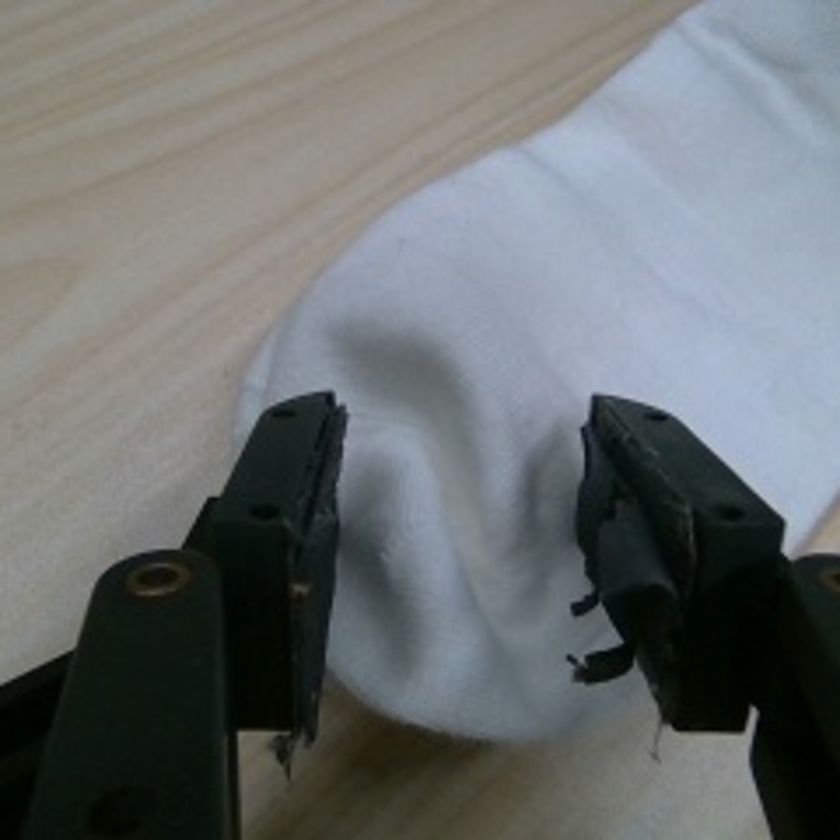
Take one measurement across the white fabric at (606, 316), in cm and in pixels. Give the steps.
True size ≈ 7.5 cm
Endpoints: (470, 167), (805, 534)
Size in the image = √((805 − 470)² + (534 − 167)²) = 497 px
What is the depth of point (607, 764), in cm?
10.4
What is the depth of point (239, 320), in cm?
12.9
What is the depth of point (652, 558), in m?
0.077
